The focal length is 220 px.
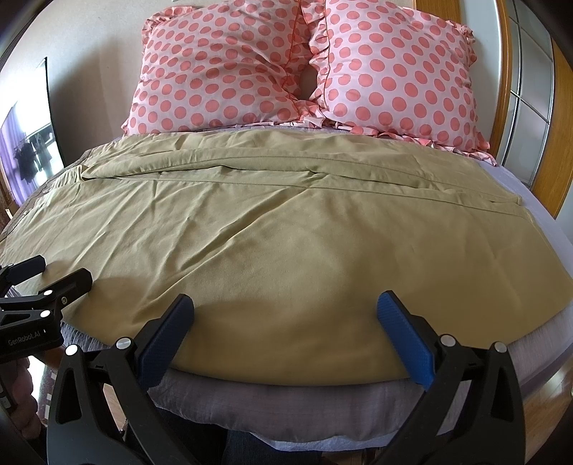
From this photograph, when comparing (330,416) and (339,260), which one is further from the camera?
(339,260)

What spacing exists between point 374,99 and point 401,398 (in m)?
0.38

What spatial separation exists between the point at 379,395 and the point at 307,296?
6.4 cm

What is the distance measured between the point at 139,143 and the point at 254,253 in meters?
0.39

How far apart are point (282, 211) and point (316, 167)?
0.07 metres

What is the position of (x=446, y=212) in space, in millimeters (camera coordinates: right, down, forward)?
(145, -19, 160)

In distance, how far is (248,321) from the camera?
0.10 m

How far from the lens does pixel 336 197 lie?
170 mm

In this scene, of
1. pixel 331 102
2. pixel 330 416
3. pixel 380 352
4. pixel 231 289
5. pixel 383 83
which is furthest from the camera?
pixel 331 102

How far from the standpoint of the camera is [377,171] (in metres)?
0.19

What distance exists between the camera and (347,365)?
85 mm

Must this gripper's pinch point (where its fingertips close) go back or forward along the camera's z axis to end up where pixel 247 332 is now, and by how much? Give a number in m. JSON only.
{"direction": "back", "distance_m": 0.031}

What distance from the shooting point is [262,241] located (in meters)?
0.14

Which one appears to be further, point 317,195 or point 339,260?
point 317,195

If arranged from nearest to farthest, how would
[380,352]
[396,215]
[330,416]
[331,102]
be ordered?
1. [330,416]
2. [380,352]
3. [396,215]
4. [331,102]

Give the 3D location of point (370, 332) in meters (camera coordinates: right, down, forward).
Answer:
(0.042, 0.050, 0.097)

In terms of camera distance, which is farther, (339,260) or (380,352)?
(339,260)

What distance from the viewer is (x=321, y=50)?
33.1cm

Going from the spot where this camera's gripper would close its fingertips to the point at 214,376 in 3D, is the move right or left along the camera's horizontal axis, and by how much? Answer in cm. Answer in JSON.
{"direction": "left", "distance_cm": 3.4}

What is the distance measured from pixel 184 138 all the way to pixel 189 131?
0.07m

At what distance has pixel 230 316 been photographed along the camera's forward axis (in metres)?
0.10

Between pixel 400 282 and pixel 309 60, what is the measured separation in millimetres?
466

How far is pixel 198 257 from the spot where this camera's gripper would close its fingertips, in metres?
0.06

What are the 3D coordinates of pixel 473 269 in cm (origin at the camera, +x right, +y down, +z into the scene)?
(13.9, 2.6, 11.7)

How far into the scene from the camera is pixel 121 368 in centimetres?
4.4

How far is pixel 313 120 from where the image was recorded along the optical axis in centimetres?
35.0

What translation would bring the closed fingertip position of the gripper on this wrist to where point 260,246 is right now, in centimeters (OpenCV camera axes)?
(-1.7, -2.9, 0.8)
